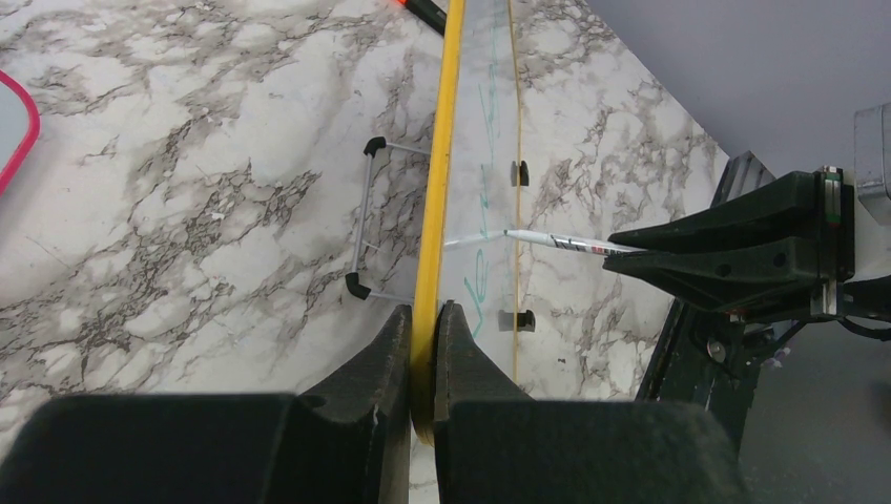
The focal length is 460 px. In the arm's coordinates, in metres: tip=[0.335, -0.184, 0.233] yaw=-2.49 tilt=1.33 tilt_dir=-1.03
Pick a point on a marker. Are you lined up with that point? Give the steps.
Marker: pixel (598, 247)
Where the gripper would land if lowered straight down: (315, 399)
Gap right in the picture ≈ 0.162 m
Gap up in the picture ≈ 0.095 m
Picture right, in the arm's axes = (cos(yaw), sin(yaw)) = (cos(-2.49), sin(-2.49)) = (-0.795, -0.606)
Picture up, in the arm's axes = (-sin(yaw), cos(yaw)) = (0.606, -0.795)
Move = gap right × picture right + gap up × picture up = 0.162 × (-0.795, -0.606) + 0.095 × (0.606, -0.795) = (-0.071, -0.174) m
New position = tip + move = (0.335, -0.184) + (-0.071, -0.174) = (0.264, -0.358) m
Distance to move = √((-0.071)² + (-0.174)²) = 0.188 m
Lined up (within 0.02 m)? 0.188 ≥ 0.02, so no
